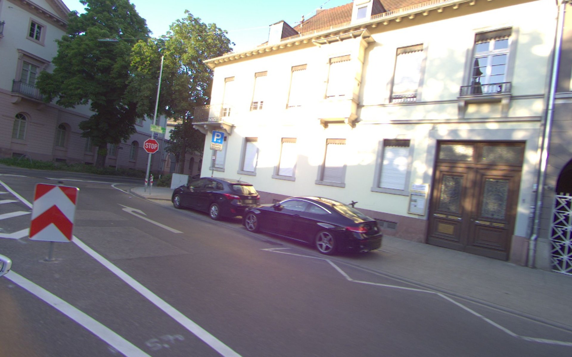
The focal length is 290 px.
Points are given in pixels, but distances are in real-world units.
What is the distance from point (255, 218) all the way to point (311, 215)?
2.21 m

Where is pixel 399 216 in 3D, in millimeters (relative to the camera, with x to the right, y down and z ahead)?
(4242, 1079, 11116)

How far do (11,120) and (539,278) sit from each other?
117 feet

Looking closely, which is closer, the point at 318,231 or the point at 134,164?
the point at 318,231

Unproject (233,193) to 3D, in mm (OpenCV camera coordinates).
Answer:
(-1940, 243, 10507)

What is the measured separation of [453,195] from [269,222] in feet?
21.5

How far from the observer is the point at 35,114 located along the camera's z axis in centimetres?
2686

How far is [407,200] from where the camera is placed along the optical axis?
1101cm

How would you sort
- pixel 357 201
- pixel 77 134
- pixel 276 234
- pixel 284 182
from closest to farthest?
pixel 276 234 < pixel 357 201 < pixel 284 182 < pixel 77 134

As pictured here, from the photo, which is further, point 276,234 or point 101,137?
point 101,137

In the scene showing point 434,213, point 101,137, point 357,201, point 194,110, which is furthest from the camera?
point 101,137

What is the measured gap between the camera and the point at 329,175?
13.4 metres

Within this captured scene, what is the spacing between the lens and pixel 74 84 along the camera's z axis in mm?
23333

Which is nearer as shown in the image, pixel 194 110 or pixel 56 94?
pixel 194 110

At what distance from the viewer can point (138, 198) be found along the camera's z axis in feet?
45.6

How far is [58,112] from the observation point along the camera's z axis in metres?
28.1

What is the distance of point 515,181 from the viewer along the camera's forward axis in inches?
365

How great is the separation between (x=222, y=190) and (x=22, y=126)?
88.9ft

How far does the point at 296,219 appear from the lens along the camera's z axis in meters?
8.27

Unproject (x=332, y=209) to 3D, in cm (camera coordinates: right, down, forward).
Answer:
(121, 60, 791)

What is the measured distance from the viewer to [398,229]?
437 inches

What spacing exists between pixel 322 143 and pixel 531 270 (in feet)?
28.1

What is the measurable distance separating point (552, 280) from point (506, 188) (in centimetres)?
297
